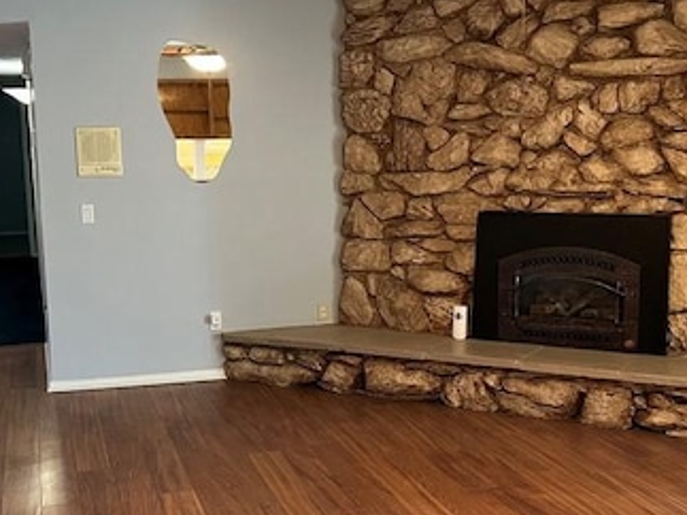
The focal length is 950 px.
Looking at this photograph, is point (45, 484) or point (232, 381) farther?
point (232, 381)

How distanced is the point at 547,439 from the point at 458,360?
0.69 m

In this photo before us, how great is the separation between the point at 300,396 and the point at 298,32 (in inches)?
84.4

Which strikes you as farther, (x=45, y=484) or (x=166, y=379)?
(x=166, y=379)

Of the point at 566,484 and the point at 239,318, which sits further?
the point at 239,318

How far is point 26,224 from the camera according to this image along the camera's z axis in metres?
13.0

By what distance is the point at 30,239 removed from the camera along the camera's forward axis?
12.1 metres

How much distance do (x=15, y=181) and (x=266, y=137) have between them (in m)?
8.35

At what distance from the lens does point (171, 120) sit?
217 inches

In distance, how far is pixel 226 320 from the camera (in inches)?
225

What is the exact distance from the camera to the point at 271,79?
5668 mm

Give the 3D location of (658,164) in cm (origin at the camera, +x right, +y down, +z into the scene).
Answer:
(164, -48, 506)

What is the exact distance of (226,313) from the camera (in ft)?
18.8

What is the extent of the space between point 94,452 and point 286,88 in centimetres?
246

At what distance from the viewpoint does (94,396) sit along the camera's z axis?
5380mm

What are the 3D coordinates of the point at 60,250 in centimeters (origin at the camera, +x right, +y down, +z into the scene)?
(-163, -4, 540)

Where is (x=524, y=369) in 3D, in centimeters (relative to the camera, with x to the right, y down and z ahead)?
(93, 58, 490)

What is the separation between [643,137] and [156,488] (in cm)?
307

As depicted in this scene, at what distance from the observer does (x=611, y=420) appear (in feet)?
15.6

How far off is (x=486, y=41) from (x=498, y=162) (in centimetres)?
67

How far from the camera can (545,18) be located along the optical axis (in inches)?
204
